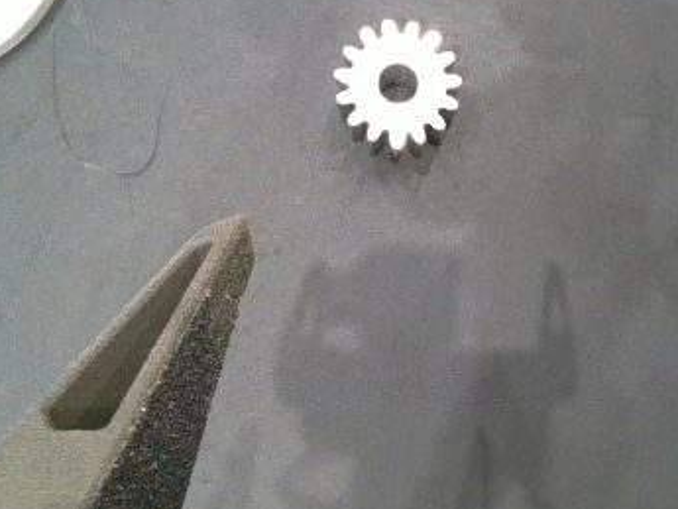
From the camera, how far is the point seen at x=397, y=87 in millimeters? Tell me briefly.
272 mm, roughly.
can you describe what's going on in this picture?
a bright toothed gear with a round hole in the middle sits on a plain grey surface. a pointed gripper finger with a long slot in it reaches in from the lower left, and a bit of something pale with a curved edge shows in the top left corner. there's also a thin curved dark line on the surface and a big soft shadow on the right.
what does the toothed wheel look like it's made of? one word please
metal
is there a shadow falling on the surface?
yes, there's a big soft shadow on the lower right part of the surface.
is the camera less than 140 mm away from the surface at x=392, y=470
no
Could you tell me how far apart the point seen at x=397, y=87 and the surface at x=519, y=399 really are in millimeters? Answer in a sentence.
My estimate is 147 mm.
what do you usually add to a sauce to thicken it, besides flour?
cornstarch mixed with cold water
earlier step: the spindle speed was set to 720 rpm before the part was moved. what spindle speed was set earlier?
the spindle speed was set to 720 rpm.
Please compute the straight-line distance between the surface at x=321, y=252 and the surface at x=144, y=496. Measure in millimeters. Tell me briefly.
Around 202 mm, point to point.
